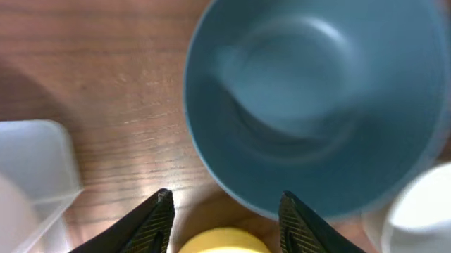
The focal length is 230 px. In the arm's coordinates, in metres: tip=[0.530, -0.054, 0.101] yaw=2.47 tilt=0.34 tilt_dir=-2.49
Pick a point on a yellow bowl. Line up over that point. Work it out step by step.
Yellow bowl: at (225, 242)
Where the gripper would land: (217, 173)
Gap right in the picture ≈ 0.008 m
Gap up in the picture ≈ -0.068 m
Picture right, in the arm's axes = (cos(yaw), sin(yaw)) = (cos(2.47), sin(2.47)) = (-0.783, 0.622)
Picture up, in the arm's axes = (-sin(yaw), cos(yaw)) = (-0.622, -0.783)
Move = gap right * picture right + gap up * picture up = 0.008 * (-0.783, 0.622) + (-0.068) * (-0.622, -0.783) = (0.036, 0.058) m
Target = tip + move = (0.530, -0.054) + (0.036, 0.058) = (0.566, 0.004) m
Distance to move = sqrt(0.036^2 + 0.058^2) = 0.068 m
Lined up before the move (within 0.02 m)? 0.068 >= 0.02, so no
